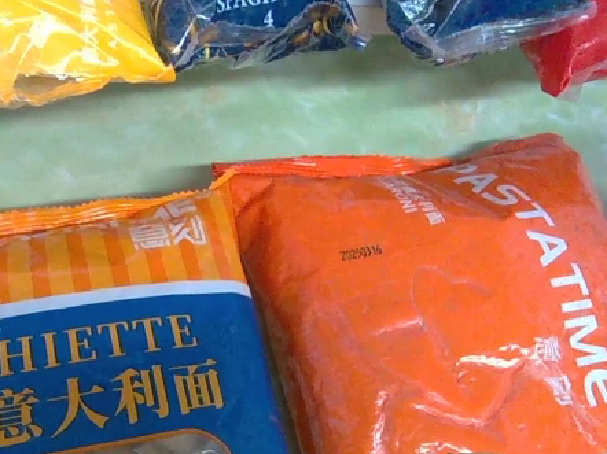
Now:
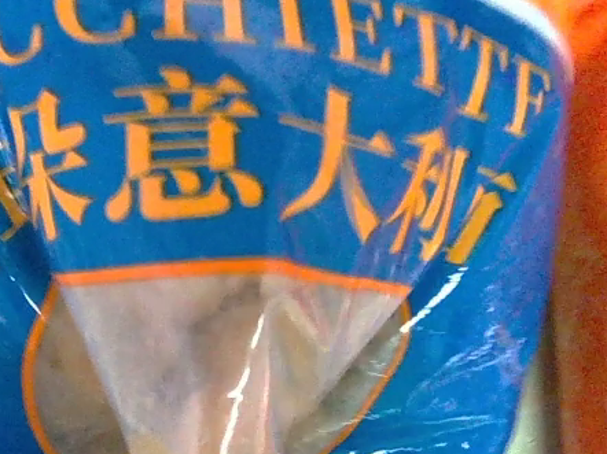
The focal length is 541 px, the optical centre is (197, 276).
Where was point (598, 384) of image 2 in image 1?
[302, 406]
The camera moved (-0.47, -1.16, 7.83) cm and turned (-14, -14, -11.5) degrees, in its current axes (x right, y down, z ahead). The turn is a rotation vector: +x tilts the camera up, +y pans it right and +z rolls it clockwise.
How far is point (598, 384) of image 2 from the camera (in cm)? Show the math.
Same point in image 1: (302, 406)
Lens distortion: small
With the camera's turn undone = (302, 406) rotated by (14, 14, 11.5) degrees = (426, 309)
Shift in x = 426 − 598 = -172 px
Pixels from centre = 426 − 197 = 229 px
Depth = (focal length × move right − pixels from centre × move ahead) / shift = (541 × (-0.47) − 229 × 7.83) / (-172) = (-254.27 − 1793.07) / (-172) = -2047.34 / (-172) = 11.9 cm
